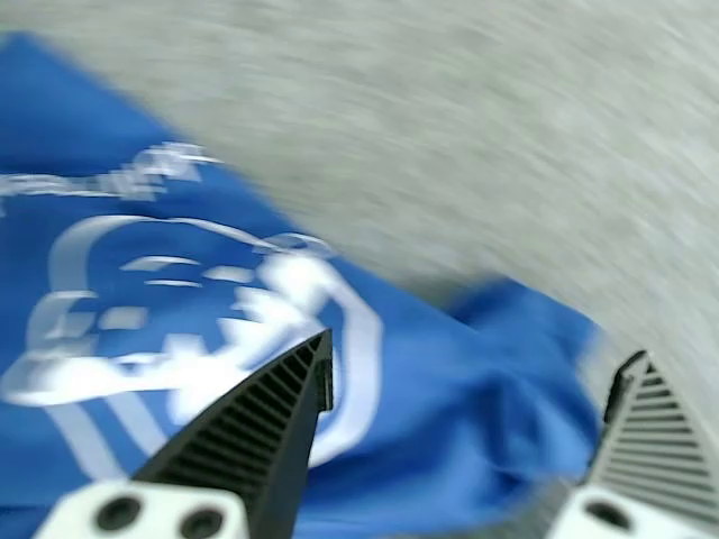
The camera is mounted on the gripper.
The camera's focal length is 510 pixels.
- From this vantage point, how far off is the surface at x=511, y=148? Round it.
- 23 cm.
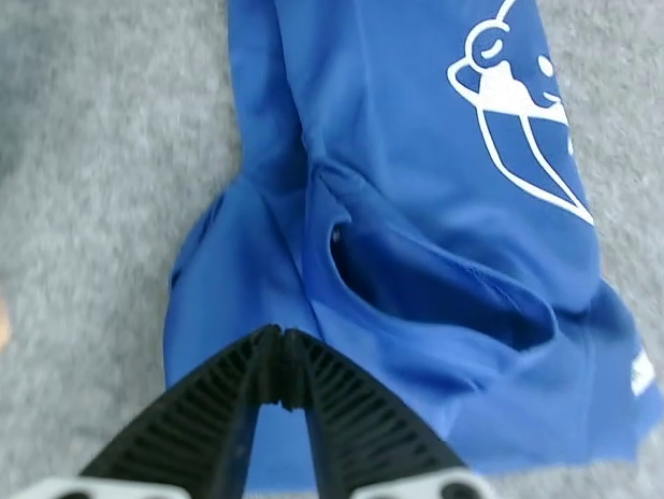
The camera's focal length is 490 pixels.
- From this vantage point, how far off is the shirt at x=421, y=264? Round it.
- 20 cm.
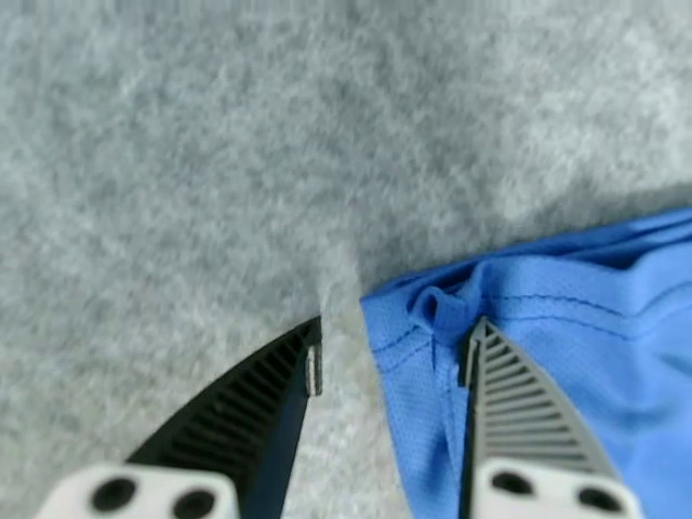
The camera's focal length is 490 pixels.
- From this vantage point, how far off is the surface at x=594, y=412? Round it.
- 16 cm.
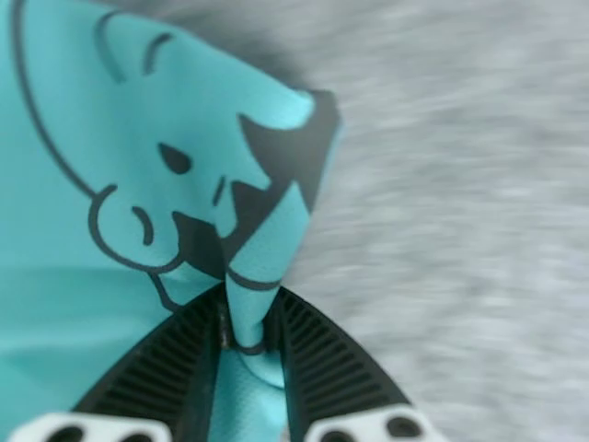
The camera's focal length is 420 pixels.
- From this vantage point, how far off is the teal shirt at x=111, y=184? Round it.
- 13 cm.
